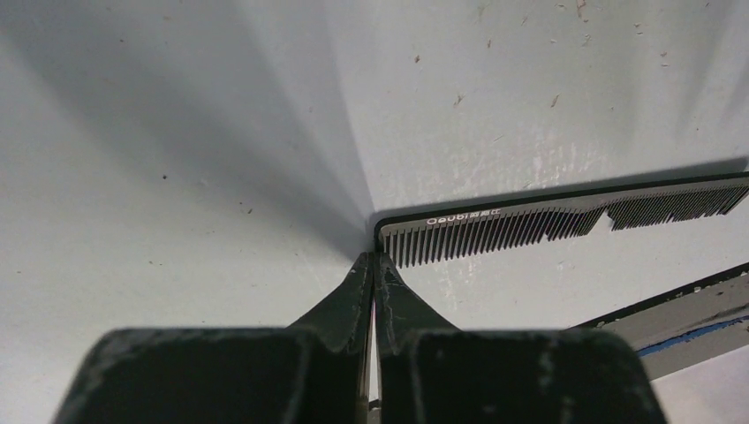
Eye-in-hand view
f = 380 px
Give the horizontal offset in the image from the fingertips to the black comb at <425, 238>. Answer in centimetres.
right 2.1
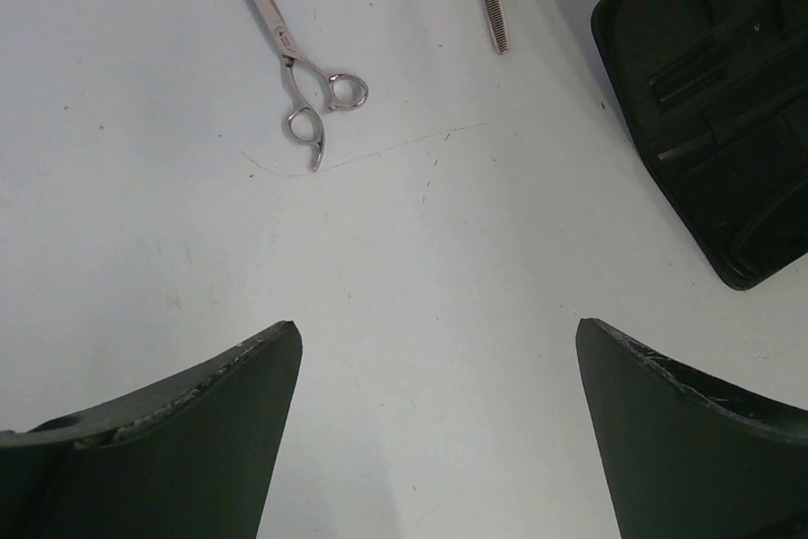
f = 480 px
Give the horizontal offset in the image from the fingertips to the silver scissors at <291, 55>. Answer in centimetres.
left 10.0
